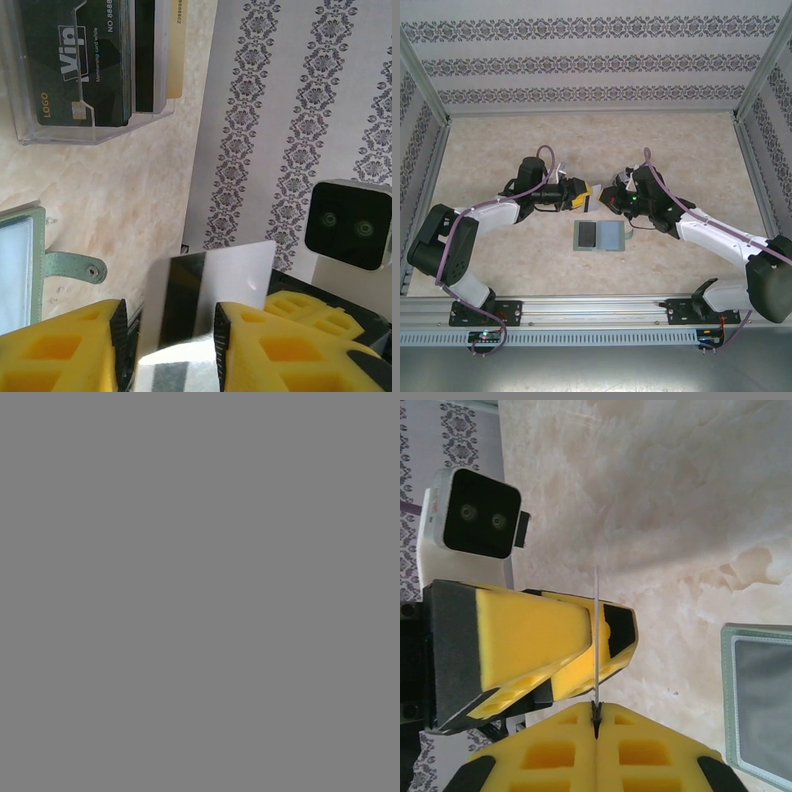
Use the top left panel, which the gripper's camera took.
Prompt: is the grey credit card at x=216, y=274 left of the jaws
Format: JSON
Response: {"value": false}

